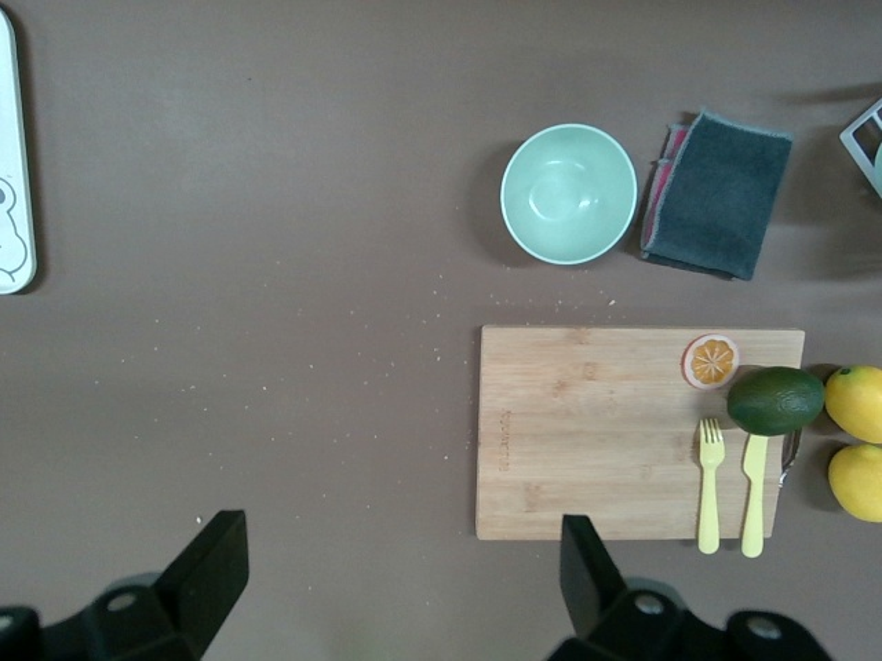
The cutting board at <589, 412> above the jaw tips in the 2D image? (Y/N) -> Y
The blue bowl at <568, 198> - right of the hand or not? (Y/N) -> Y
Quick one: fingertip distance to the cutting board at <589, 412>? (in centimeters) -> 41.7 cm
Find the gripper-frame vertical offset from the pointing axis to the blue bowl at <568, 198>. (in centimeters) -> up by 14.6 cm
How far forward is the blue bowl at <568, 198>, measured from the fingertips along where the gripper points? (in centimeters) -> 35.6 cm
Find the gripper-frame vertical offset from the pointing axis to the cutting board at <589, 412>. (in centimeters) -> down by 6.7 cm
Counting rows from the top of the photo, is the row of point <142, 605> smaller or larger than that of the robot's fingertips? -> larger
